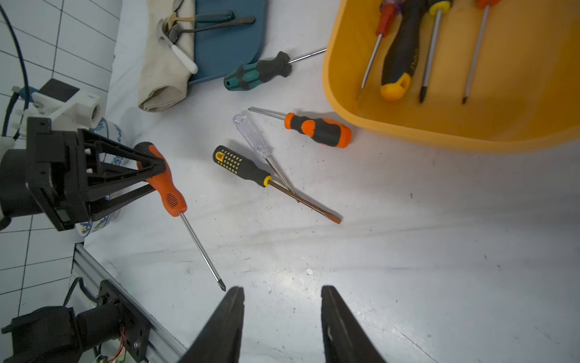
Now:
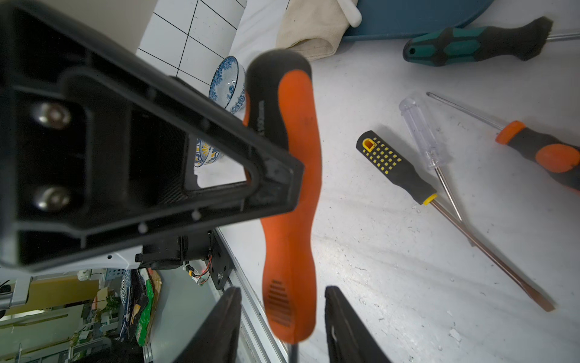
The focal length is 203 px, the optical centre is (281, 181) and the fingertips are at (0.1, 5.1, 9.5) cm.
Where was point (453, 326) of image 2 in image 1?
[307, 266]
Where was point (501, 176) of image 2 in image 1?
[298, 149]
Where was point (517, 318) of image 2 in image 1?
[332, 238]
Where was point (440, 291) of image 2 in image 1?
[294, 244]
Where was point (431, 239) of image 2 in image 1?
[279, 210]
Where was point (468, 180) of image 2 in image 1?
[285, 159]
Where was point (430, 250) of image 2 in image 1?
[281, 217]
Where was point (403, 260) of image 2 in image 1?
[269, 235]
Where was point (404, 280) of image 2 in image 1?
[274, 249]
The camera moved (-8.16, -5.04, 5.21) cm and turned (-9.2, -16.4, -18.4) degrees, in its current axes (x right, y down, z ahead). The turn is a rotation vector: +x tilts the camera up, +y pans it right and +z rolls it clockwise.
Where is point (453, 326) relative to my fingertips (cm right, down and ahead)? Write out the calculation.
Same point in image 1: (307, 266)
Lens distortion: small
Corrected for the turn = (307, 266) rotated by (9.2, 16.4, 18.4) degrees = (342, 247)
Shift in x = 342 - 453 = -111 px
Pixels from centre = 342 - 281 = 61 px
Depth = (focal length * move right - pixels from centre * move ahead) / shift = (203 * (-8.16) - 61 * 5.21) / (-111) = (-1656.48 - 317.81) / (-111) = -1974.29 / (-111) = 17.8 cm
Right of the camera ~ 15.2 cm
Down from the camera ~ 11.9 cm
From the fingertips = (right, down, depth) - fingertips = (15.2, 11.9, 17.8) - (0.1, 5.1, 9.5) = (15.1, 6.8, 8.3) cm
Between the fingers? no
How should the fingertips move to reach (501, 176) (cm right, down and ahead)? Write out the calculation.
Same point in image 1: (298, 149)
Lens distortion: small
Corrected for the turn = (298, 149) rotated by (9.2, 16.4, 18.4) degrees = (377, 129)
Shift in x = 377 - 501 = -124 px
Pixels from centre = 377 - 281 = 96 px
Depth = (focal length * move right - pixels from centre * move ahead) / shift = (203 * (-8.16) - 96 * 5.21) / (-124) = (-1656.48 - 500.16) / (-124) = -2156.64 / (-124) = 17.4 cm
Right of the camera = (x - centre x) * depth / focal length = (501 - 281) * 17.4 / 203 = 18.9 cm
Down from the camera = (y - centre y) * depth / focal length = (176 - 181) * 17.4 / 203 = -0.4 cm
From the fingertips = (right, down, depth) - fingertips = (18.9, -0.4, 17.4) - (0.1, 5.1, 9.5) = (18.8, -5.5, 7.9) cm
Between the fingers? no
